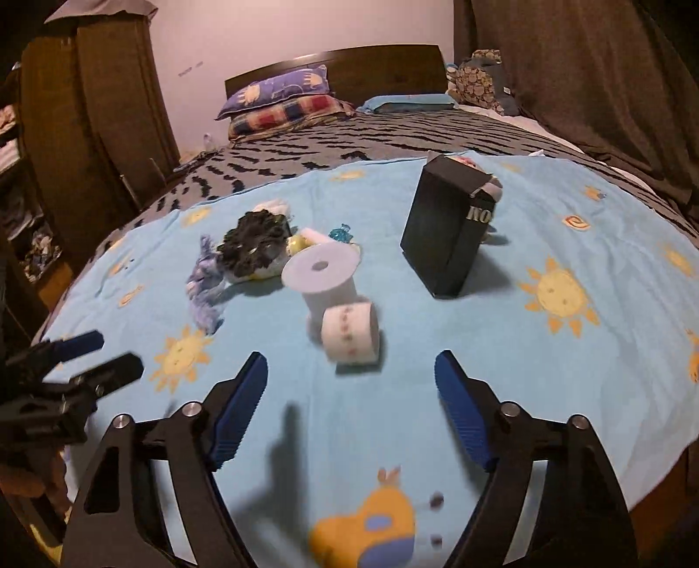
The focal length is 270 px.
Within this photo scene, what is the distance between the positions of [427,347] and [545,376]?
0.072 meters

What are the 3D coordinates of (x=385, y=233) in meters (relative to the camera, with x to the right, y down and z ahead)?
(0.036, -0.051, 0.253)

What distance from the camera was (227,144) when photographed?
1.551 meters

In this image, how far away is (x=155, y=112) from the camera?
1274 millimetres

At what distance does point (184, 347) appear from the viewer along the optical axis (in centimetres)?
18.7

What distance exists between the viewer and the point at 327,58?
1.261 m

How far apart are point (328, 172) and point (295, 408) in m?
0.403

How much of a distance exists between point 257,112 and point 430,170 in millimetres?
1425

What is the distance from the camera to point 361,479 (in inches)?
3.93

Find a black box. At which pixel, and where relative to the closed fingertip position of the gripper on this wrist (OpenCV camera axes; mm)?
(446, 232), offset (61, -71, 30)

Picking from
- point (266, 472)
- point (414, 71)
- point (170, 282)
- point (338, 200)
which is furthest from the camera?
point (414, 71)

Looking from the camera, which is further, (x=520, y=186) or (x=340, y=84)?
(x=340, y=84)

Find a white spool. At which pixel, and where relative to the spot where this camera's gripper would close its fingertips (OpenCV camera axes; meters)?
(326,280), offset (-0.014, -0.041, 0.022)

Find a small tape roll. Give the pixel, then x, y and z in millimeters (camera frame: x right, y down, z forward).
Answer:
(350, 334), at (1, 24, 134)

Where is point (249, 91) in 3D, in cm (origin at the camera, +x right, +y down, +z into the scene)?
(-55.2, -109.6, 113.1)

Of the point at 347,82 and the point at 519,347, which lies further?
the point at 347,82

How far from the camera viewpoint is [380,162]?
1.444 ft

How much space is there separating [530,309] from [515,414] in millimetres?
107

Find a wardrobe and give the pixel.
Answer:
(88, 131)

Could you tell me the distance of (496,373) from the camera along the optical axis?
0.122 metres

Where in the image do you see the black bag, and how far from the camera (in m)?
(256, 245), 0.220 m

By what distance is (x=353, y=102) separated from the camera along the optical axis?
1.440 m
